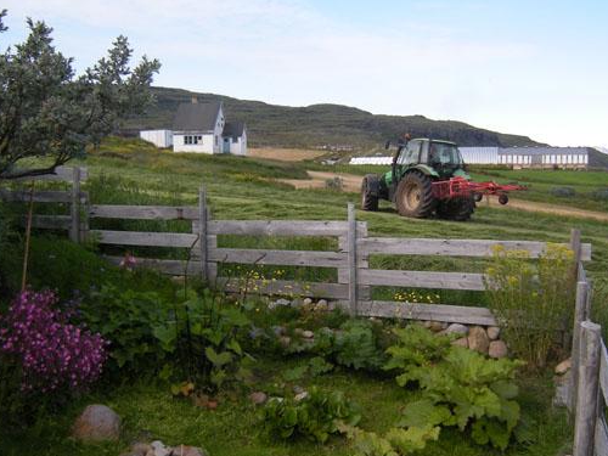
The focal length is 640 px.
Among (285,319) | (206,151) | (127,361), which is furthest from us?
(206,151)

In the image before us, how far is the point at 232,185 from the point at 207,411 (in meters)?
19.7

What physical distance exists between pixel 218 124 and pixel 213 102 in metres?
4.24

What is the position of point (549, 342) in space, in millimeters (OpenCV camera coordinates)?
(2384, 1112, 6129)

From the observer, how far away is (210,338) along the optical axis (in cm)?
556

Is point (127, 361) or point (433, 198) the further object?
point (433, 198)

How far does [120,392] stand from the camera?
5.41 meters

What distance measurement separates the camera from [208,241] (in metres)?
8.95

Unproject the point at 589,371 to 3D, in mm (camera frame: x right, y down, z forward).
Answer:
(1322, 665, 2907)

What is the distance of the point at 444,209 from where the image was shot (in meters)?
16.2

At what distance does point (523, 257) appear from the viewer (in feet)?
21.7

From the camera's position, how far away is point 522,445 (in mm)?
4718

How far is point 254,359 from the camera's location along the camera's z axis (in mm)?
6282

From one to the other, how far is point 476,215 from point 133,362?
44.9 ft

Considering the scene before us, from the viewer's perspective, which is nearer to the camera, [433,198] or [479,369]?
[479,369]

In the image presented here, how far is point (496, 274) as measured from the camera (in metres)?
6.58

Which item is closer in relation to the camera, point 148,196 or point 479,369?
point 479,369

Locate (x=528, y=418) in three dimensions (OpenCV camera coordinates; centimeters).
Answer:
(176, 150, 491)

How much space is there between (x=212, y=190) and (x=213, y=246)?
1279cm

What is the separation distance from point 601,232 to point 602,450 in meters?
14.2

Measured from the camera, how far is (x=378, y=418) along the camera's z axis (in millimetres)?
5328

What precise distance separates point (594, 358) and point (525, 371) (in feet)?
11.4

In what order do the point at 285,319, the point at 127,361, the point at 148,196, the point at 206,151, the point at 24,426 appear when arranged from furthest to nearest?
the point at 206,151 → the point at 148,196 → the point at 285,319 → the point at 127,361 → the point at 24,426
